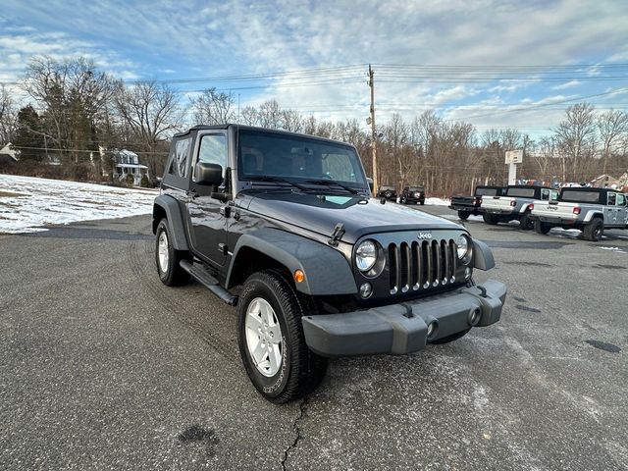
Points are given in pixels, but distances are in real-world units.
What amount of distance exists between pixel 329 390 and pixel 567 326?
3291 millimetres

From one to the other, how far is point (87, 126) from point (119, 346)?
5187cm

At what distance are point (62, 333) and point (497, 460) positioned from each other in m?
3.72

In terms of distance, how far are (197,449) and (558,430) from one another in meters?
2.26

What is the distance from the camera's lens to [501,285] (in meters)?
3.08

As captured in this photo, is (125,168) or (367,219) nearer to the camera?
(367,219)

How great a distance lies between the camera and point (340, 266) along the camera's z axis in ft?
7.23

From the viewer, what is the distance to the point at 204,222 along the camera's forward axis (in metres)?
3.78

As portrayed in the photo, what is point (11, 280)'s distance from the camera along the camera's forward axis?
16.4ft

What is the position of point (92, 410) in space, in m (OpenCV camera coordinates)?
(-1.42, 1.12, 2.32)

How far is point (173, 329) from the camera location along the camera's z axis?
3.62 metres

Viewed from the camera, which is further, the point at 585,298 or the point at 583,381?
the point at 585,298

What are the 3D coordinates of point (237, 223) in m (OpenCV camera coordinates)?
(-0.66, -0.11, 3.12)

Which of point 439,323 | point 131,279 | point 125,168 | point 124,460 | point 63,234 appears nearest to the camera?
point 124,460

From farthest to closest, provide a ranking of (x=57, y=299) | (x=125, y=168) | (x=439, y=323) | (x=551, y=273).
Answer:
1. (x=125, y=168)
2. (x=551, y=273)
3. (x=57, y=299)
4. (x=439, y=323)

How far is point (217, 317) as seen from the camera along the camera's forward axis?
397 cm

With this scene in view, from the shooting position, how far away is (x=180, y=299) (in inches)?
177

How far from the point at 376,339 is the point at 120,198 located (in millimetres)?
22672

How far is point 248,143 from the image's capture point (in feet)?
11.2

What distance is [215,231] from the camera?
11.6 ft

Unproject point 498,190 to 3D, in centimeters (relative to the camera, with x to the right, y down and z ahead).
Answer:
(890, -215, 1739)

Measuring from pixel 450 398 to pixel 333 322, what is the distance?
1.28m

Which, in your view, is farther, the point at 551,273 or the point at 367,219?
the point at 551,273
